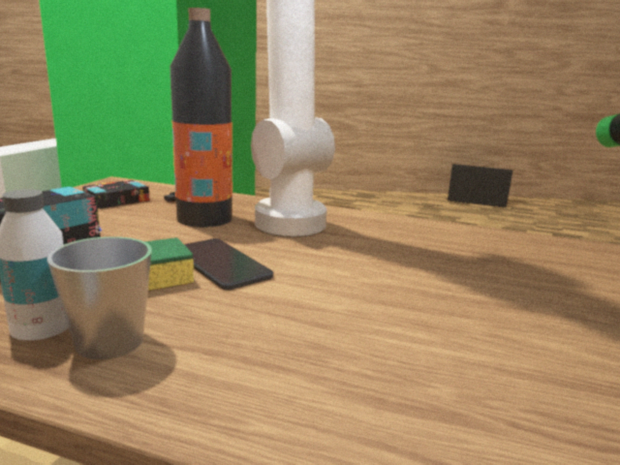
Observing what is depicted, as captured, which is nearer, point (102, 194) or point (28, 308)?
point (28, 308)

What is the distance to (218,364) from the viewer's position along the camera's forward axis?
0.425 meters

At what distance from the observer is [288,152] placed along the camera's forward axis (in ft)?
2.273

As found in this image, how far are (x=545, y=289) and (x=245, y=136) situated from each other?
5.554 feet

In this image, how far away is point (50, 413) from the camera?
1.180 ft

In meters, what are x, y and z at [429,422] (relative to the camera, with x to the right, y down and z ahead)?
(0.088, 0.140, 0.366)

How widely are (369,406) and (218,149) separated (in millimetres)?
474

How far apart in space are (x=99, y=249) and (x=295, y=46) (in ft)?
1.282

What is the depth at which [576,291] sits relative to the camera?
601 mm

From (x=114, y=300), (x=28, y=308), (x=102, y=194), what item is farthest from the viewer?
(x=102, y=194)

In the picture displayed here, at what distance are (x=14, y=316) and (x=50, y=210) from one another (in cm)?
16.8

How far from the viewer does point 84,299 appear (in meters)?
0.397

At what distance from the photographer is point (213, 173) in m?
0.744

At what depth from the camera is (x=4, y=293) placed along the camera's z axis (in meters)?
0.440

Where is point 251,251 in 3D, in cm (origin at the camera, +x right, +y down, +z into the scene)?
(-8.0, 2.6, 67.9)

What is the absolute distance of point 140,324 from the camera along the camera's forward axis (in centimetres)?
43.9

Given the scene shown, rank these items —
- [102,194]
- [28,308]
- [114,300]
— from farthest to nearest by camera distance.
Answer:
[102,194] → [28,308] → [114,300]

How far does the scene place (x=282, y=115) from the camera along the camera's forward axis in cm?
70.8

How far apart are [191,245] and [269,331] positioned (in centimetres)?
23.5

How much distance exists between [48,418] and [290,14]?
553mm

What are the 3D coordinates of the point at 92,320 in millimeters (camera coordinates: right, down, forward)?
(-177, 71, 406)

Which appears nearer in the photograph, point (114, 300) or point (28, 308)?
point (114, 300)
